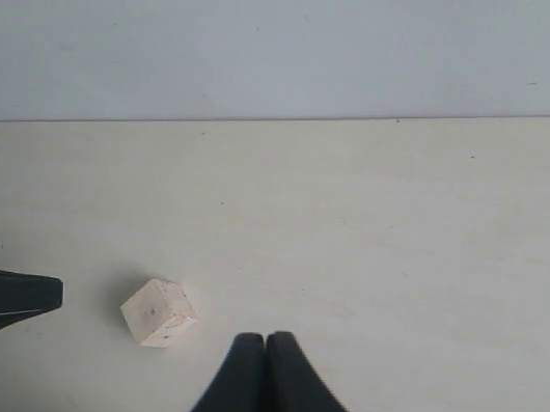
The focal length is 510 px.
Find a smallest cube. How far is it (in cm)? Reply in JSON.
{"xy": [158, 313], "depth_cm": 44.1}
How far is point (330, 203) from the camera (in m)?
0.411
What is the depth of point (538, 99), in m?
0.344
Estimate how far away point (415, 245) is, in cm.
37.3
